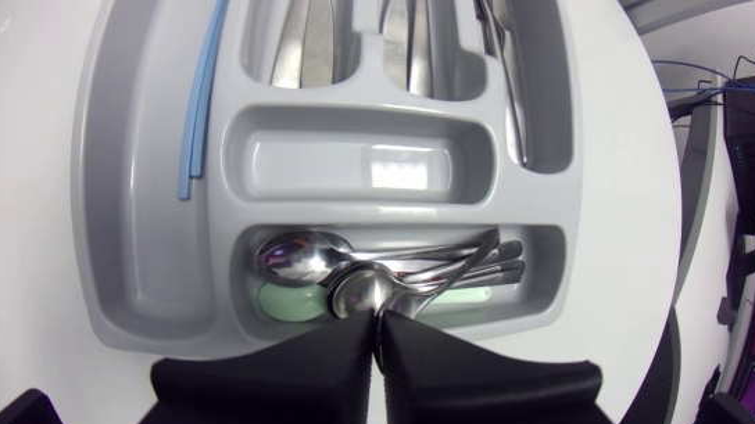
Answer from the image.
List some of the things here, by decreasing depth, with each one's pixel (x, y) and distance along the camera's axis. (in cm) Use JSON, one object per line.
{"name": "metal spoon", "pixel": [435, 279], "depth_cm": 17.9}
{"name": "silver table knife", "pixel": [419, 72], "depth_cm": 17.6}
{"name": "silver table knife", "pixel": [394, 20], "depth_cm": 16.9}
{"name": "gray cutlery tray", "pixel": [367, 160], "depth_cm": 16.5}
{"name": "silver table knife", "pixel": [317, 65], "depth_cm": 16.1}
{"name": "silver table knife", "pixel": [286, 72], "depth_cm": 15.7}
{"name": "light green spoon", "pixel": [283, 304], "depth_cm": 15.6}
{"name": "metal spoon", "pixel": [367, 287], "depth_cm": 15.5}
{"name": "blue chopstick", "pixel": [193, 140], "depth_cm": 14.5}
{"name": "metal spoon", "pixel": [297, 258], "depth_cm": 14.5}

